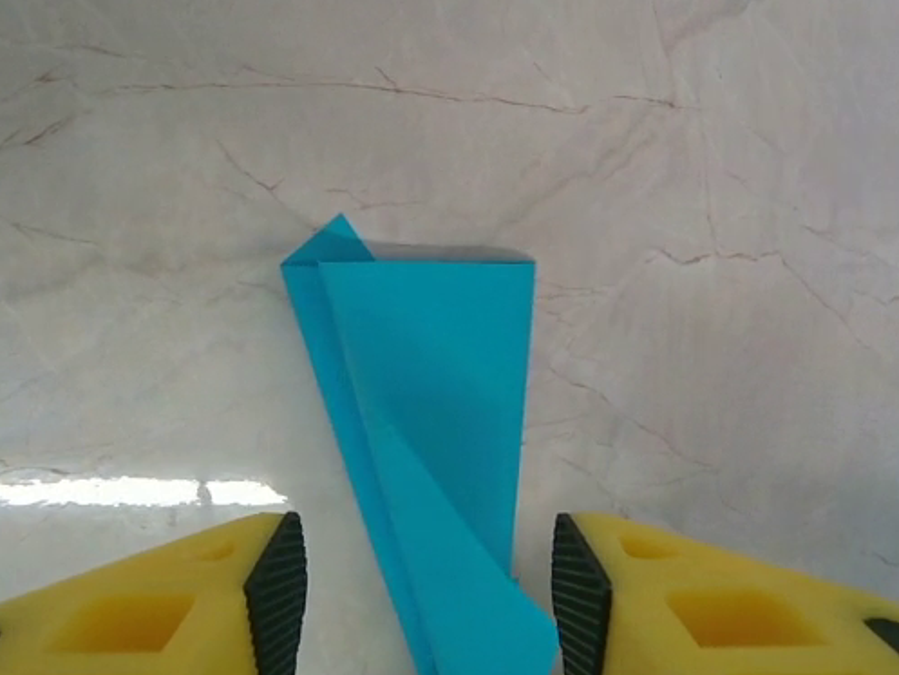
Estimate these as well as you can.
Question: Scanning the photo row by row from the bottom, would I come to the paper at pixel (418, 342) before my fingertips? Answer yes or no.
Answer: no

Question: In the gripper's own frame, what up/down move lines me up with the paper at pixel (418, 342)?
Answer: down by 25 mm

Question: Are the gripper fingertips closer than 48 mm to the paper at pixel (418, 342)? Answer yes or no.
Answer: no

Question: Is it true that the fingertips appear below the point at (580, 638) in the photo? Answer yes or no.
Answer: no

